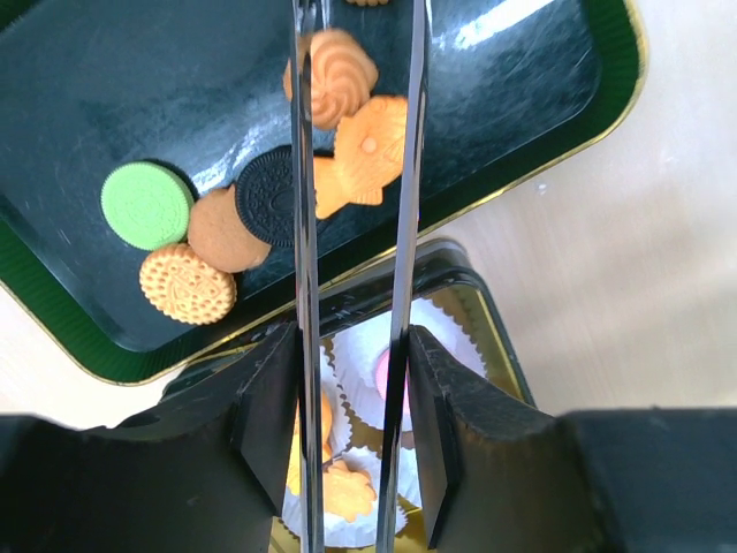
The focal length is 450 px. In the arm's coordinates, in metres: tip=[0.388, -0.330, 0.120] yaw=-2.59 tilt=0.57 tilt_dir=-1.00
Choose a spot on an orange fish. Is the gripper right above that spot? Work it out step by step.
Orange fish: at (366, 156)
Spot straight below the gripper: (361, 267)
Error right in the picture ≈ 0.003 m
Error up in the picture ≈ 0.053 m
Picture right, in the arm's axes = (cos(yaw), sin(yaw)) = (cos(-2.59), sin(-2.59)) = (-0.852, -0.524)
Picture up, in the arm's axes = (-sin(yaw), cos(yaw)) = (0.524, -0.852)
Move = error right * picture right + error up * picture up = 0.003 * (-0.852, -0.524) + 0.053 * (0.524, -0.852) = (0.025, -0.047) m
Target = tip + move = (0.388, -0.330) + (0.025, -0.047) = (0.413, -0.377) m
Distance to move = sqrt(0.025^2 + (-0.047)^2) = 0.053 m
Lined up (within 0.02 m)? 0.053 >= 0.02, so no
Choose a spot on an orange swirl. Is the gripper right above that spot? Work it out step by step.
Orange swirl: at (342, 70)
Spot straight below the gripper: (361, 267)
Error right in the picture ≈ -0.007 m
Error up in the picture ≈ 0.088 m
Picture right, in the arm's axes = (cos(yaw), sin(yaw)) = (cos(-2.59), sin(-2.59)) = (-0.852, -0.524)
Picture up, in the arm's axes = (-sin(yaw), cos(yaw)) = (0.524, -0.852)
Move = error right * picture right + error up * picture up = -0.007 * (-0.852, -0.524) + 0.088 * (0.524, -0.852) = (0.052, -0.071) m
Target = tip + move = (0.388, -0.330) + (0.052, -0.071) = (0.440, -0.401) m
Distance to move = sqrt(0.052^2 + (-0.071)^2) = 0.088 m
Lined up (within 0.02 m)? 0.088 >= 0.02, so no
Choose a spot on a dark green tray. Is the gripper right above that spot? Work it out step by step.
Dark green tray: at (104, 69)
Spot straight below the gripper: (361, 267)
Error right in the picture ≈ -0.119 m
Error up in the picture ≈ 0.092 m
Picture right, in the arm's axes = (cos(yaw), sin(yaw)) = (cos(-2.59), sin(-2.59)) = (-0.852, -0.524)
Picture up, in the arm's axes = (-sin(yaw), cos(yaw)) = (0.524, -0.852)
Move = error right * picture right + error up * picture up = -0.119 * (-0.852, -0.524) + 0.092 * (0.524, -0.852) = (0.150, -0.016) m
Target = tip + move = (0.388, -0.330) + (0.150, -0.016) = (0.538, -0.346) m
Distance to move = sqrt(0.150^2 + (-0.016)^2) = 0.151 m
Lined up (within 0.02 m)? 0.151 >= 0.02, so no
